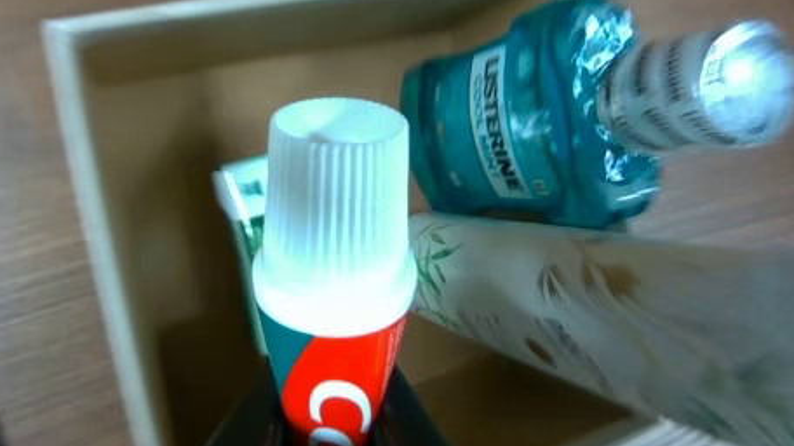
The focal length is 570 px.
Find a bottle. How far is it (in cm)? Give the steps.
Position in the image: (549, 114)
Edges: (550, 3), (648, 203)
Apparent span = sqrt((648 - 550)^2 + (203 - 3)^2) = 223 px
Real span: about 7.1 cm
Distance from the camera = focal length * real span / apparent span = 570 * 7.1 / 223 = 18.1 cm
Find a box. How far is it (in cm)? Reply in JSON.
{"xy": [147, 105], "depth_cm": 26.2}
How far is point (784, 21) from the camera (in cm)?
37.3
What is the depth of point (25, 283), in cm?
25.0
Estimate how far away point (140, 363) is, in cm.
17.1
